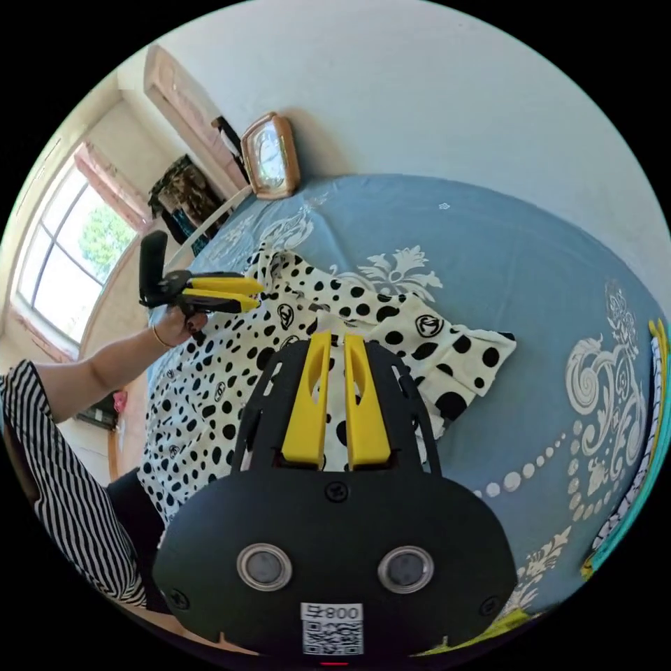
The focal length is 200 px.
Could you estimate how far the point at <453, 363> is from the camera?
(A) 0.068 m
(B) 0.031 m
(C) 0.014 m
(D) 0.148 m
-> D
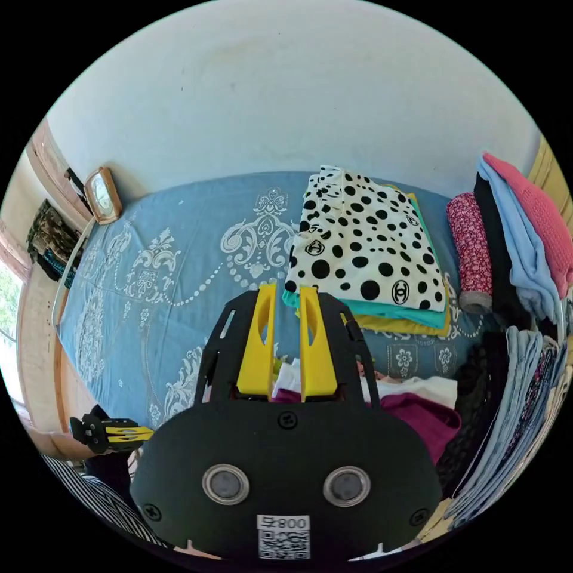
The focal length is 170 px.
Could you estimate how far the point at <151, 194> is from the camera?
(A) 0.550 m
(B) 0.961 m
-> A
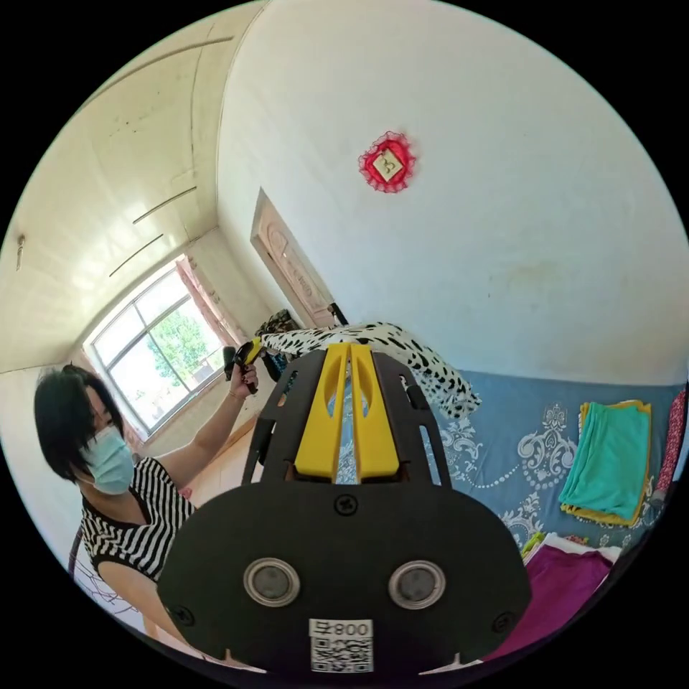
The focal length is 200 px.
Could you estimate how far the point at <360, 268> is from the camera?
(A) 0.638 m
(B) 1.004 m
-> B
